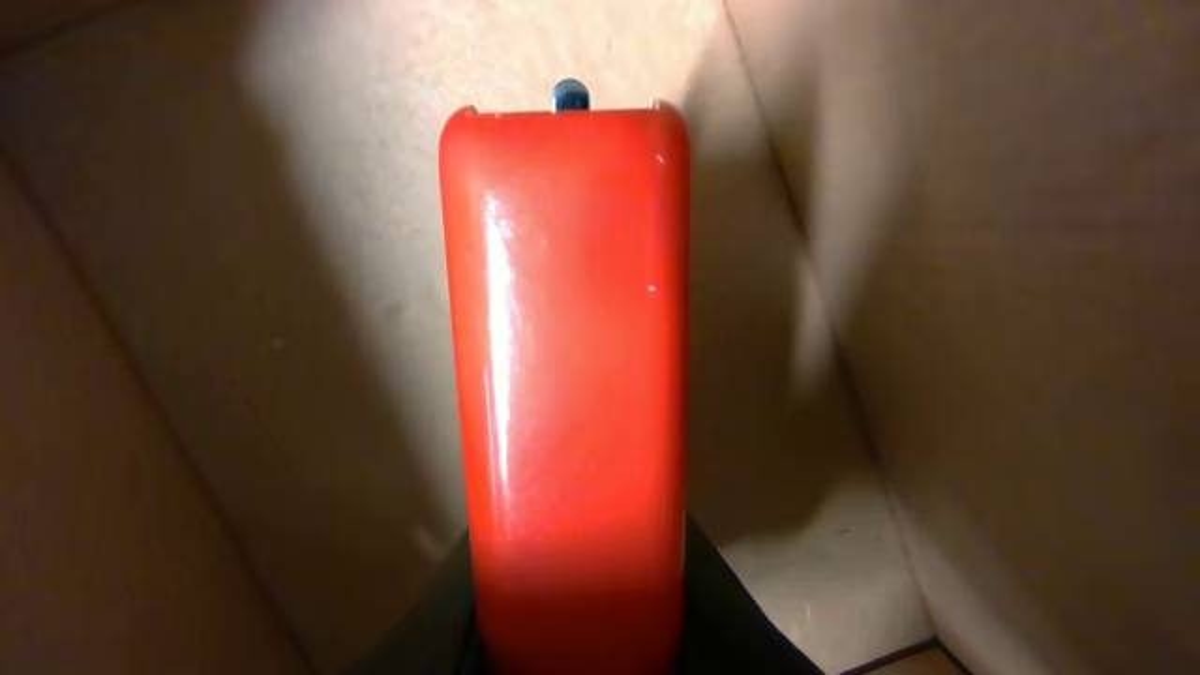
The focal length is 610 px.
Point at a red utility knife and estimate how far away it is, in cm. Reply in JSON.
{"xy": [565, 179], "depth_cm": 5.1}
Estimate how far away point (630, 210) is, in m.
0.051
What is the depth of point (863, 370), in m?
0.116
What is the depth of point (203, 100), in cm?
10.6
